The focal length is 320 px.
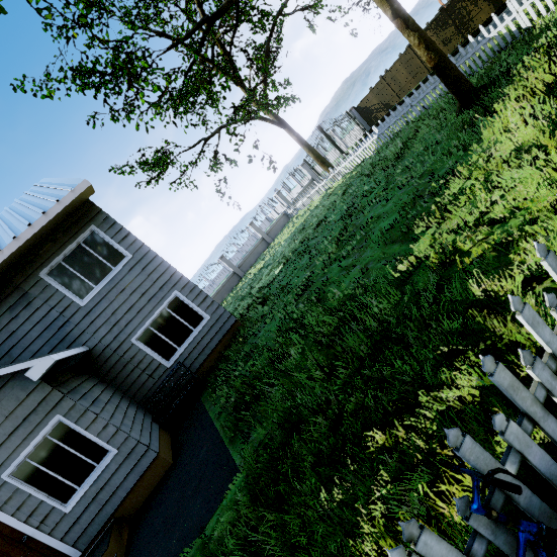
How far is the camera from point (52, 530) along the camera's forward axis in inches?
244

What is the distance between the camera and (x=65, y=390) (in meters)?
6.75

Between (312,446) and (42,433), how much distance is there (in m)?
5.87

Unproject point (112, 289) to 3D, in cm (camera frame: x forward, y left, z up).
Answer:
(987, 490, -36)

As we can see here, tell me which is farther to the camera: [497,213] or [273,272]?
[273,272]

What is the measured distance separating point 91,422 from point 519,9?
14559mm

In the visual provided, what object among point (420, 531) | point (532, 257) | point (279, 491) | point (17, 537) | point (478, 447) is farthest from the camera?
point (17, 537)

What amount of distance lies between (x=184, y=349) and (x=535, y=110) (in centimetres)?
1002

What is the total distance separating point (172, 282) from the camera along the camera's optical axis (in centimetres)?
1044

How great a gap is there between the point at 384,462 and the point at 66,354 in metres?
7.19

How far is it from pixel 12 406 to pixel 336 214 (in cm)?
1058

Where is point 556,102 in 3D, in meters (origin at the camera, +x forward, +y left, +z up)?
(4.68, -4.07, 2.56)

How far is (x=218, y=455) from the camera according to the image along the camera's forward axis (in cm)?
551

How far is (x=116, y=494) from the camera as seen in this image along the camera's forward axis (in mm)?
6612

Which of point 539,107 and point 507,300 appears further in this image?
point 539,107

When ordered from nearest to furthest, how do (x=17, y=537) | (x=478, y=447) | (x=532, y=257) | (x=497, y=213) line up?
(x=478, y=447) → (x=532, y=257) → (x=497, y=213) → (x=17, y=537)

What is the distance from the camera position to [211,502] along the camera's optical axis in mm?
4559

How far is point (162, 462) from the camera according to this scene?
6981 millimetres

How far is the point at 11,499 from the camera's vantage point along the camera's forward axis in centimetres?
607

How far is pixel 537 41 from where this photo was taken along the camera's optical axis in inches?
299

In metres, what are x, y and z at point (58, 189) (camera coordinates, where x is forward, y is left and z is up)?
(10.50, 6.77, 2.71)

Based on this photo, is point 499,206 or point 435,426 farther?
point 499,206

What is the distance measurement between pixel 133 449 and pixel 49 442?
1.56 metres
